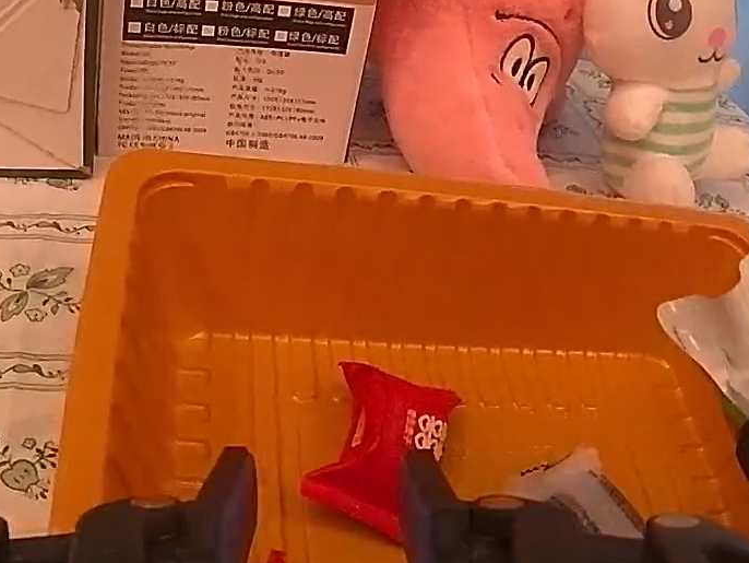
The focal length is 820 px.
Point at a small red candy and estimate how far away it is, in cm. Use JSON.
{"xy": [400, 418], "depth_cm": 26.7}
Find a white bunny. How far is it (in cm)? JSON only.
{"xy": [661, 3], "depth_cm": 38.8}
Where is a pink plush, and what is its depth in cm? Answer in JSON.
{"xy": [478, 13], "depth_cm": 41.0}
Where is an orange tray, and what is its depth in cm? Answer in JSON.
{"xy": [236, 280], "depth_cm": 30.6}
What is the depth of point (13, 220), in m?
0.355
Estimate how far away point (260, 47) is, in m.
0.388
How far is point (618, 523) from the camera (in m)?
0.253
